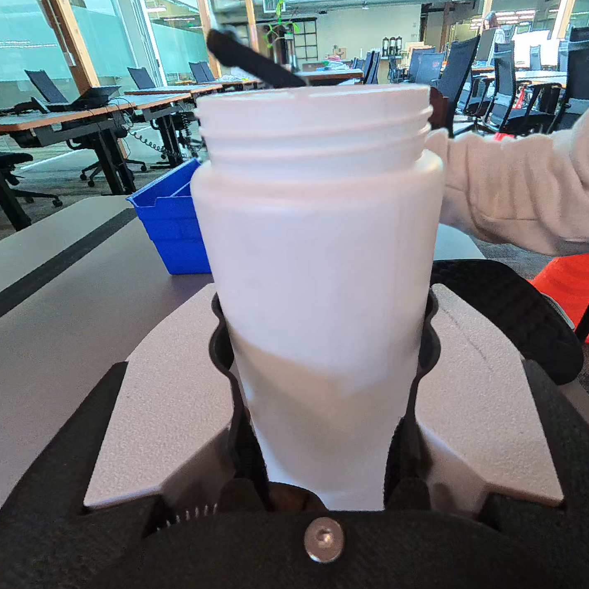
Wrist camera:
> Farther one, the point at x=64, y=404 or the point at x=216, y=245?
The point at x=64, y=404, by depth.
> Farther one, the point at x=200, y=261 or the point at x=230, y=54?
The point at x=200, y=261, by depth.
> Farther one, the point at x=341, y=247 or the point at x=198, y=157?
The point at x=198, y=157, by depth.
> Work out how far the point at x=51, y=164 is from the camera's viewpoint. (in centimeters)
Around 485.3 centimeters.
> What's the distance between the point at x=198, y=157 and the point at x=216, y=245? (in centimeters)
Just about 481.3 centimeters.
